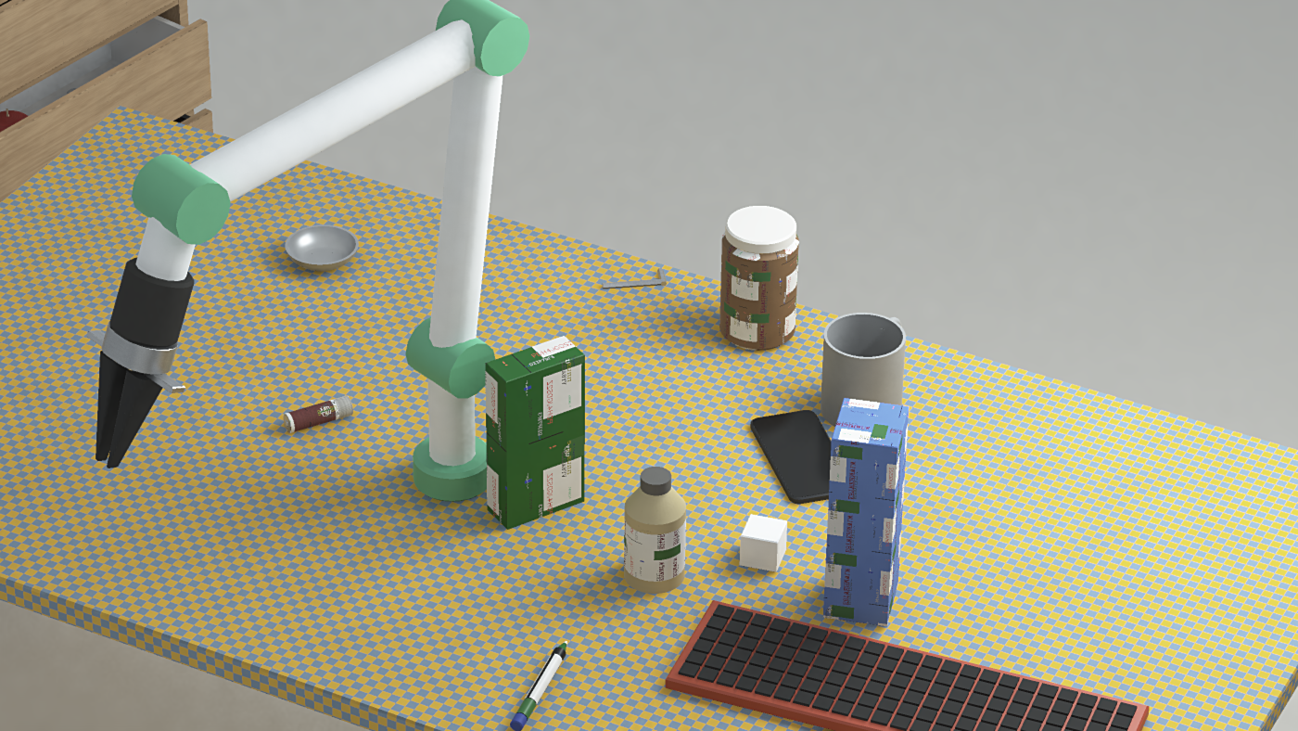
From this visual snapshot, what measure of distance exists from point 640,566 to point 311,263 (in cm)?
64.9

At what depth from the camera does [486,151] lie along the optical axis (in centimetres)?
379.2

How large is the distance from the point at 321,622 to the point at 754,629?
0.42 meters

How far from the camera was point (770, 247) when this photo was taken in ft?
13.55

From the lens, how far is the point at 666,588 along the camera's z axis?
3859mm

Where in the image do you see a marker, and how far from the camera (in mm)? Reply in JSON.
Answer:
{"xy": [539, 687], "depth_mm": 3720}

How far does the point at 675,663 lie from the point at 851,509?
0.22 metres

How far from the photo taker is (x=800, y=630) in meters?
3.79

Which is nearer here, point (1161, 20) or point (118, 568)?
point (118, 568)

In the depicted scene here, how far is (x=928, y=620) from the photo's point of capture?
3.83 m

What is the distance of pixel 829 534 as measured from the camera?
3.77m

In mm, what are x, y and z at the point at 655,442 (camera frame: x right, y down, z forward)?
(7, 78, 4067)

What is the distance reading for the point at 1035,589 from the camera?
12.706 ft

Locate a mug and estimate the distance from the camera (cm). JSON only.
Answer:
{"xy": [861, 362], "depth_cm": 403.5}

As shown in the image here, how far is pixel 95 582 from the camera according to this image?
3864mm

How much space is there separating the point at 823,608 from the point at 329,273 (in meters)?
0.79

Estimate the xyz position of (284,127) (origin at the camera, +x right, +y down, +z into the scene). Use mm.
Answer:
(-331, -216, 3608)

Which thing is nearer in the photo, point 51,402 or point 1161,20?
point 51,402
